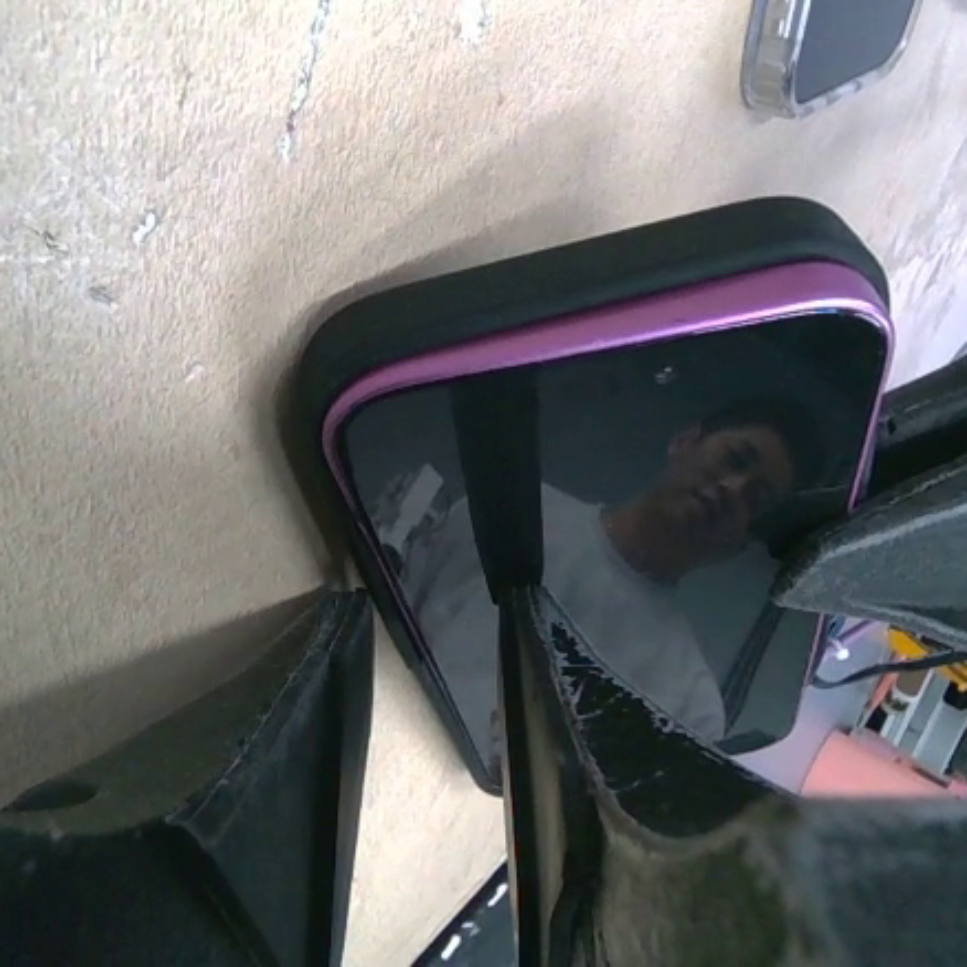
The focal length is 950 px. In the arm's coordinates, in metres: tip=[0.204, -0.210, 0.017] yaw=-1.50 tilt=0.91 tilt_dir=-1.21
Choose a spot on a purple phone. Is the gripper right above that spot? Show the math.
Purple phone: at (692, 338)
Where the gripper would land: (438, 606)
Offset right in the picture: about 0.015 m
Offset up in the picture: about 0.051 m
Picture right, in the arm's axes = (cos(yaw), sin(yaw)) = (cos(-1.50), sin(-1.50)) = (0.071, -0.997)
Picture up, in the arm's axes = (-sin(yaw), cos(yaw)) = (0.997, 0.071)
Move = offset right * picture right + offset up * picture up = 0.015 * (0.071, -0.997) + 0.051 * (0.997, 0.071) = (0.052, -0.011) m
Goal = tip + move = (0.204, -0.210) + (0.052, -0.011) = (0.256, -0.221) m
Distance to move = sqrt(0.052^2 + (-0.011)^2) = 0.053 m
Lined up (within 0.02 m)? 0.053 >= 0.02, so no
